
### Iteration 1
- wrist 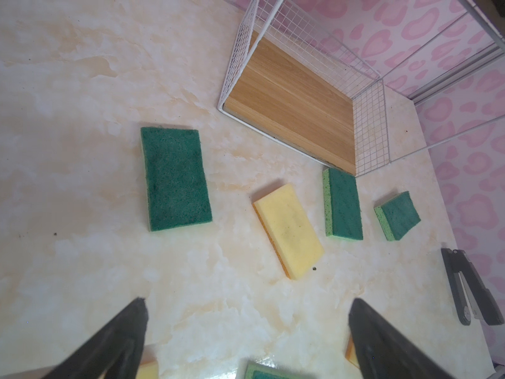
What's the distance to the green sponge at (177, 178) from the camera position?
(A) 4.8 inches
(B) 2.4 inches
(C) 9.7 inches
C
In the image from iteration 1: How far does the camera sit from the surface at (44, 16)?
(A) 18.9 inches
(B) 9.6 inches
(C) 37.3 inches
B

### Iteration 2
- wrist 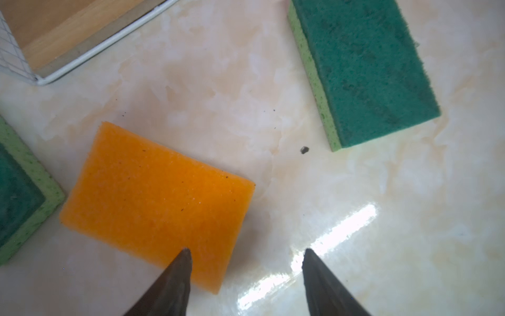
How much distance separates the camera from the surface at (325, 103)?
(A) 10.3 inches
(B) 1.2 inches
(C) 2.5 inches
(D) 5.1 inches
D
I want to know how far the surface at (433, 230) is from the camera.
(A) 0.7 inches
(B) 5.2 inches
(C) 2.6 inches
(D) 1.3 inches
B

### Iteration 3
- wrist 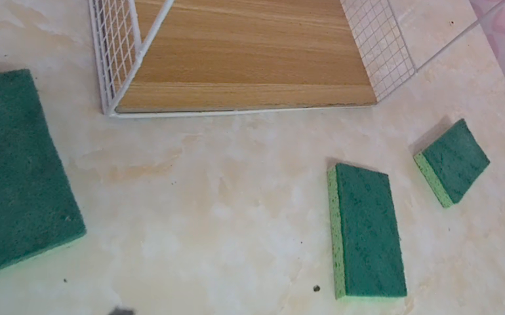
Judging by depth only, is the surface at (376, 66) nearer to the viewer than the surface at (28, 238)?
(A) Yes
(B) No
B
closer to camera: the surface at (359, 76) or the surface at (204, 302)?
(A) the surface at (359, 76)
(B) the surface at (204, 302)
B

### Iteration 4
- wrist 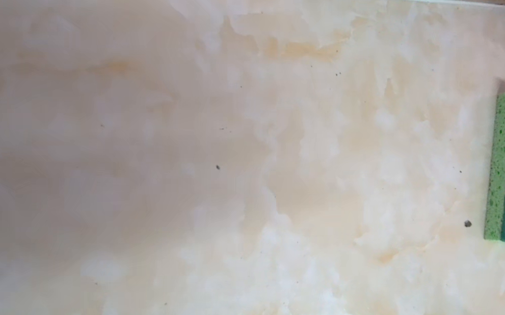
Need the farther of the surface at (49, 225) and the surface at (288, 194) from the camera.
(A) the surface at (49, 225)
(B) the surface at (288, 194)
B
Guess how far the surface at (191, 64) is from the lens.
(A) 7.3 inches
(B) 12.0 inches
A

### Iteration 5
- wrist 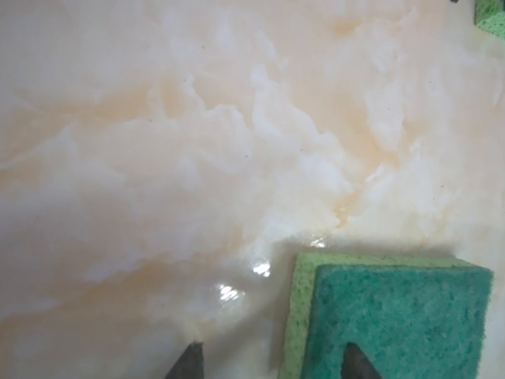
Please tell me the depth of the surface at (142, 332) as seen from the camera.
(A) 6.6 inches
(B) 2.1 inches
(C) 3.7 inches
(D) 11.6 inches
C

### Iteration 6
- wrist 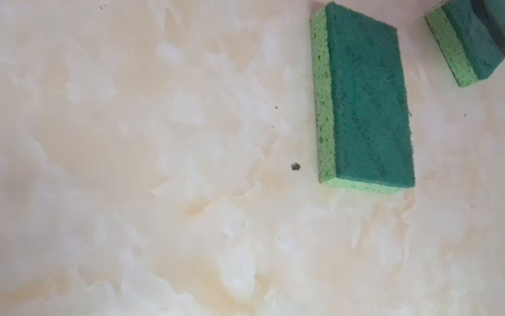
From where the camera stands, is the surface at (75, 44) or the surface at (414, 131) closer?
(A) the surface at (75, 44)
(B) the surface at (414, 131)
A
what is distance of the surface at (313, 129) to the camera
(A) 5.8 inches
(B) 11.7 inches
B
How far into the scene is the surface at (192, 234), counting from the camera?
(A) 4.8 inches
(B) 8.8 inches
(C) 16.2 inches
B
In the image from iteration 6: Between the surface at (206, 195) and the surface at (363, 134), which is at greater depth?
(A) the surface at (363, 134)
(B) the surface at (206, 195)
A
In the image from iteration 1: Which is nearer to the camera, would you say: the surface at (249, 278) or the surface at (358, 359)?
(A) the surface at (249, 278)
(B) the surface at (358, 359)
B
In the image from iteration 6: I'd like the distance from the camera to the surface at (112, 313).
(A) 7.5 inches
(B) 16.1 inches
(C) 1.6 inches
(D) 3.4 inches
A
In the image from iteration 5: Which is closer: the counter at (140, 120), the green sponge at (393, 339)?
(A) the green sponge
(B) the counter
B
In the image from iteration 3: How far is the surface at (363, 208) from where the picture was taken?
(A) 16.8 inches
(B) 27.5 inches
A
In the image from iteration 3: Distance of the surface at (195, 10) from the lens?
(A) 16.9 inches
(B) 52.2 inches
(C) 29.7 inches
A
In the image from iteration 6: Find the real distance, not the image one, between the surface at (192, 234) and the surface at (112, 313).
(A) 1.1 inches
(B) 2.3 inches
B
